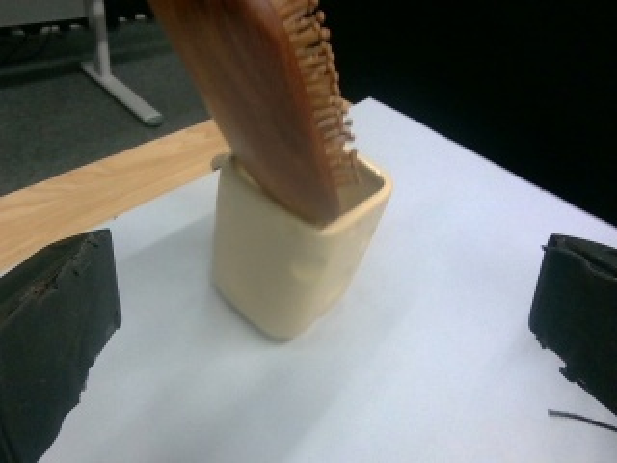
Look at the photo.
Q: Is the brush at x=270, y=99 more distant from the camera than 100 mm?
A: Yes.
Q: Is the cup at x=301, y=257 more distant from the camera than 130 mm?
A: Yes.
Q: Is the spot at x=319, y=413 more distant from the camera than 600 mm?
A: No.
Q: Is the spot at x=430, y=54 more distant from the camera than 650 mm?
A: Yes.
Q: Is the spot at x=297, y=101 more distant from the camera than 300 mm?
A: No.
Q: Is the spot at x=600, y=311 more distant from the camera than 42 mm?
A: Yes.
